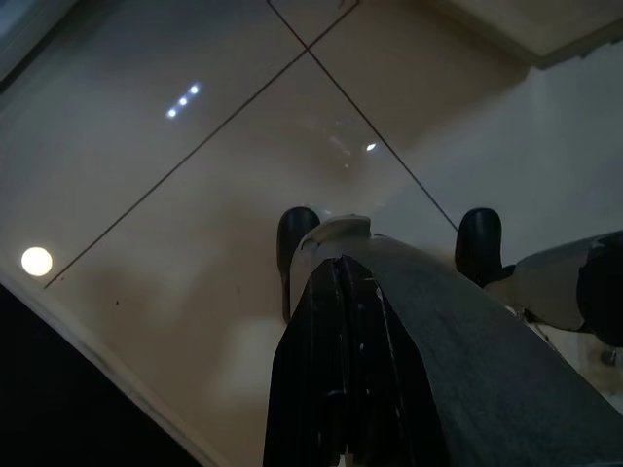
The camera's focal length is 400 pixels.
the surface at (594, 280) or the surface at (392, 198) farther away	The surface at (392, 198).
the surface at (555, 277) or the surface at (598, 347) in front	The surface at (555, 277).
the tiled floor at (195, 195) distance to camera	58.7 cm.
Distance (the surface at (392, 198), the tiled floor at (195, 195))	29.6 cm.
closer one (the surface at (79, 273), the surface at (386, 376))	The surface at (386, 376).
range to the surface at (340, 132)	59.5 cm.
